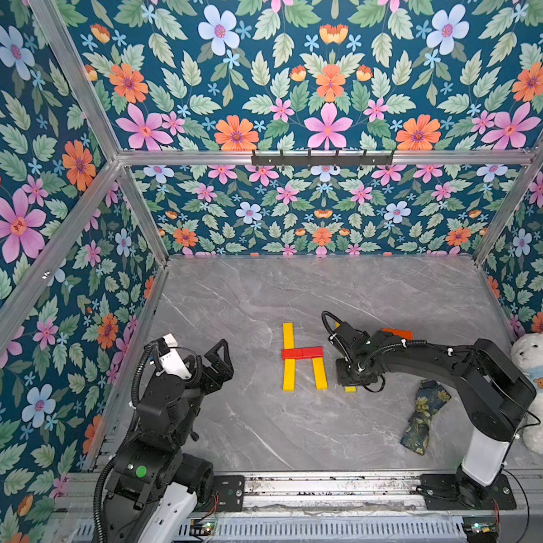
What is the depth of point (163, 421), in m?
0.490
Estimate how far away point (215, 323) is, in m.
1.050
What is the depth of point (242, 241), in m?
1.213
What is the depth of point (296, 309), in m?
1.081
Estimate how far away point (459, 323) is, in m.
1.048
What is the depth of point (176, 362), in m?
0.605
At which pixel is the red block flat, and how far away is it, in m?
(287, 354), 0.982 m
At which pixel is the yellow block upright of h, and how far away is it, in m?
(288, 329), 1.021 m
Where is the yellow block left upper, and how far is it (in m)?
(289, 376), 0.917 m
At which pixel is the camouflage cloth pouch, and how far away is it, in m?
(416, 433), 0.811 m
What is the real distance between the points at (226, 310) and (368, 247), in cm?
56.6
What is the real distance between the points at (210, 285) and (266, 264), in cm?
21.0
